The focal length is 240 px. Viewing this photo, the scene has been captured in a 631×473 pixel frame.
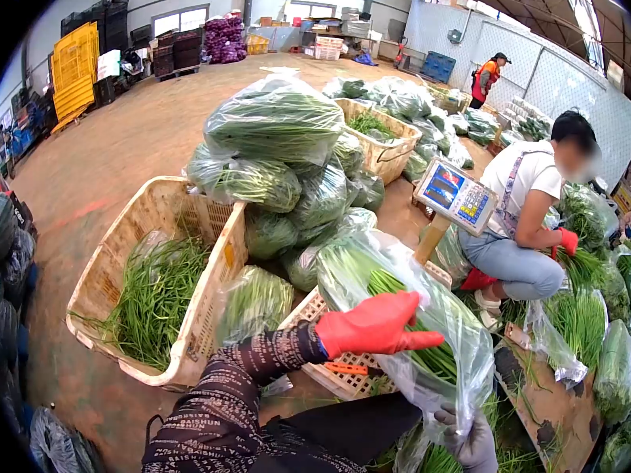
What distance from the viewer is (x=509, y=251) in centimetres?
62.5

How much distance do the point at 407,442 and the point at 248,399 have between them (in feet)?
2.045

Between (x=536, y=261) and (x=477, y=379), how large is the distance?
55.5cm

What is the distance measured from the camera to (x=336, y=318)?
0.294 metres

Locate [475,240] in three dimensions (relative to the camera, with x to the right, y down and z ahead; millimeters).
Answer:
(617, 12, 790)

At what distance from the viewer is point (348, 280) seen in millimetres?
516

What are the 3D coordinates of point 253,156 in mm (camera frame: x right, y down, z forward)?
(-205, -260, 743)

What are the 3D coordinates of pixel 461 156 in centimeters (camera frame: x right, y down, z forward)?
(117.2, -66.4, 164.0)

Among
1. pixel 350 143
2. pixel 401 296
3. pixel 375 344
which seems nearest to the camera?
pixel 375 344

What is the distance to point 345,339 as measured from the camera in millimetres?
270

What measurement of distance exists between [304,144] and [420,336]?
631 mm

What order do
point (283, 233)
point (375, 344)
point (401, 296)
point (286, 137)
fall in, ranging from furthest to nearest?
point (283, 233) > point (286, 137) > point (401, 296) > point (375, 344)

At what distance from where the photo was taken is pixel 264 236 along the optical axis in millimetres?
792

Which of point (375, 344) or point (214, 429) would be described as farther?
point (375, 344)

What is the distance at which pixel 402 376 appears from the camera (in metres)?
0.368

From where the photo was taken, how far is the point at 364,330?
27.2cm

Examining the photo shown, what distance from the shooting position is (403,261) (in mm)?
428

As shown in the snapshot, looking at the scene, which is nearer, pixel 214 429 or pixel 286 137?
pixel 214 429

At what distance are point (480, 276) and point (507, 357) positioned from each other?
0.375m

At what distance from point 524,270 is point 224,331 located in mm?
978

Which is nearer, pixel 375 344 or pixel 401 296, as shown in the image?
pixel 375 344

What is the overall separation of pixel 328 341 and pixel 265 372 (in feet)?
0.328

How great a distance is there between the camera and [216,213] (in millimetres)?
885
